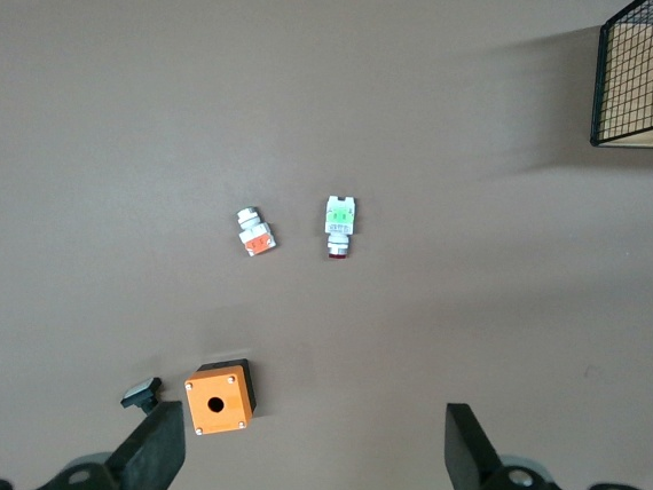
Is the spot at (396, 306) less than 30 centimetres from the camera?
no
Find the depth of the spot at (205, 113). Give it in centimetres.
The depth is 62.0 centimetres.
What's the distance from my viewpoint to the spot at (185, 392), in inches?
Around 25.8 inches.
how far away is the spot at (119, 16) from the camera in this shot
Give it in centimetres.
Roughly 61.6 centimetres from the viewpoint.
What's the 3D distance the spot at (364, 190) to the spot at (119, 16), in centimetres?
Best guess: 40.5 centimetres.
